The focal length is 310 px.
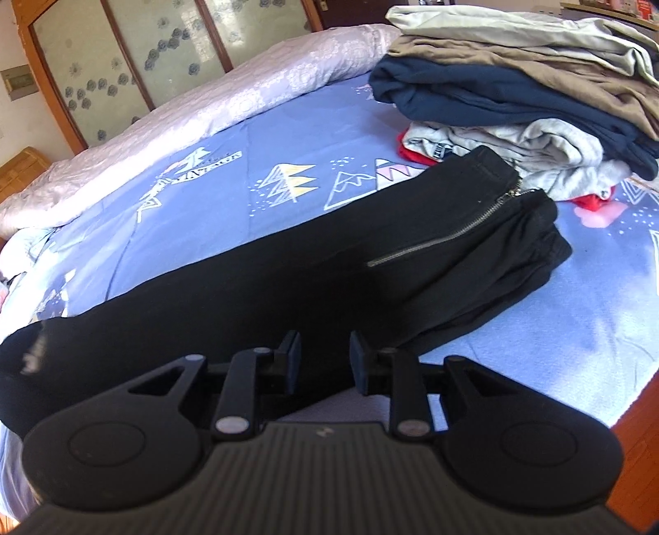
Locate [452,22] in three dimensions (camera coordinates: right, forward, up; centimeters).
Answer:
(10.5, 18.7, 21.1)

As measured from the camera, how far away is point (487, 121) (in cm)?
23.0

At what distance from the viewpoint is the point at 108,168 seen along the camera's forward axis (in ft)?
2.486

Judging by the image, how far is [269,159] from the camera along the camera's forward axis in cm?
50.4

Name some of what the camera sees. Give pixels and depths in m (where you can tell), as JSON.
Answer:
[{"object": "silver zipper", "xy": [447, 238]}, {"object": "blue bed sheet", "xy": [231, 194], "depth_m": 0.452}]

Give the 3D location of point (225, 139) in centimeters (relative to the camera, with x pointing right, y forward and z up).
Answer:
(-26.3, 69.2, 32.0)

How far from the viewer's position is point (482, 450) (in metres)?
0.046

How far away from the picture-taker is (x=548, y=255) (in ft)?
0.576

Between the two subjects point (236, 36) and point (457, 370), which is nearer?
point (457, 370)

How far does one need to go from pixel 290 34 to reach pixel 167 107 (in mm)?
1018

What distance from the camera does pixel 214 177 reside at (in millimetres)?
524

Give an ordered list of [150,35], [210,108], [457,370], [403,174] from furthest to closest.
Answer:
1. [150,35]
2. [210,108]
3. [403,174]
4. [457,370]

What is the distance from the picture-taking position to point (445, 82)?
0.764 ft

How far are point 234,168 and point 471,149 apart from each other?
0.414 metres

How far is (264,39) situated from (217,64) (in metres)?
0.360

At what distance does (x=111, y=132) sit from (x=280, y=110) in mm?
1949

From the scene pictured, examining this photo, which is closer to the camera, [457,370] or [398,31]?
[457,370]

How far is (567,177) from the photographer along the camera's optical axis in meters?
0.212
